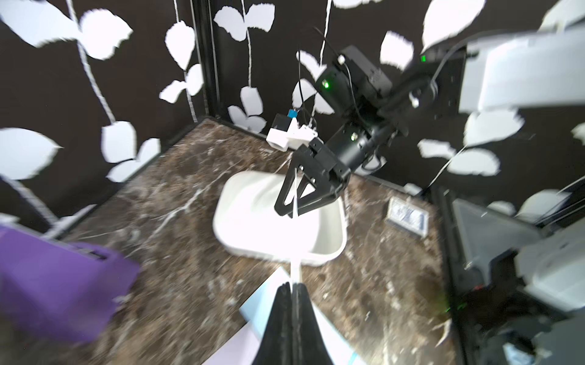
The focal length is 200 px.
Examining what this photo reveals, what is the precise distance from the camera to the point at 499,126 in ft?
1.513

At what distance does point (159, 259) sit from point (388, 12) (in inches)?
24.72

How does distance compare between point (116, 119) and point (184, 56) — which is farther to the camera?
point (184, 56)

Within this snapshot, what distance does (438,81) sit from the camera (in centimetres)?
20.9

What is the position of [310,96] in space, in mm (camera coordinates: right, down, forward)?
(64, -212, 575)

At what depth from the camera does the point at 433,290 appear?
411 mm

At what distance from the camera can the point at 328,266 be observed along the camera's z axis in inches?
16.25

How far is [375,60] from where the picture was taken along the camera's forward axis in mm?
467

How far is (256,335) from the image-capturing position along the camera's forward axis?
12.76 inches

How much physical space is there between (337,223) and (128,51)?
527 millimetres

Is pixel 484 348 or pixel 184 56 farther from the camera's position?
pixel 184 56

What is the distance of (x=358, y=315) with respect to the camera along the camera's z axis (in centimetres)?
36.3

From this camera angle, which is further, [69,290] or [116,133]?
[116,133]

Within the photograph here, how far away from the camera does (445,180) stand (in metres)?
0.585

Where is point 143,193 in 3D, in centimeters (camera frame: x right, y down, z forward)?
(-31.9, 3.5, 45.4)

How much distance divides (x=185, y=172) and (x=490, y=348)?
68.3 cm

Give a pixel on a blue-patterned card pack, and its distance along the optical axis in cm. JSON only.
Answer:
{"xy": [408, 217], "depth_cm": 49.8}

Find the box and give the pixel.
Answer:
[325, 249]

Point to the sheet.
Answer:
(295,268)

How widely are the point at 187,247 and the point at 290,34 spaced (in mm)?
502
